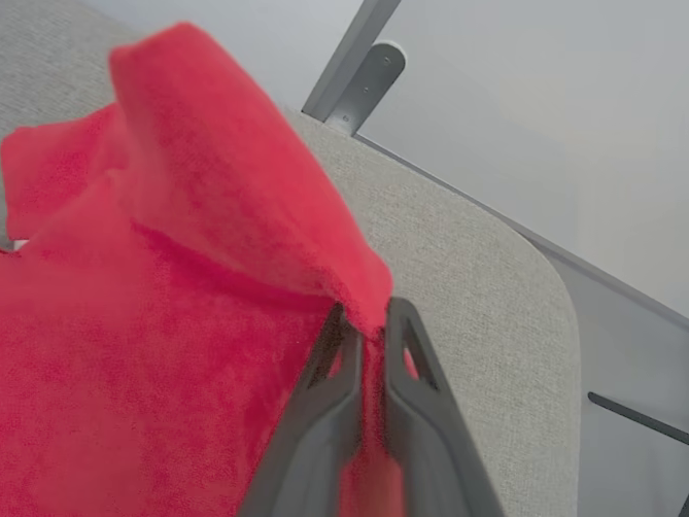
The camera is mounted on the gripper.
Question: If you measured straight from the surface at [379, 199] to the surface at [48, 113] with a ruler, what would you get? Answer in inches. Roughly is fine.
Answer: 7 in.

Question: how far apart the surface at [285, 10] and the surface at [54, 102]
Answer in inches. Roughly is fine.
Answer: 10 in.

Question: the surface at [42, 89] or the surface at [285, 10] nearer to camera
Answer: The surface at [42, 89].

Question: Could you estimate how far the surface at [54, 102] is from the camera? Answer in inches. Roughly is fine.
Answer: 11 in.

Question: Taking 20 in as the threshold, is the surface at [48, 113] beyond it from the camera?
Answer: No.

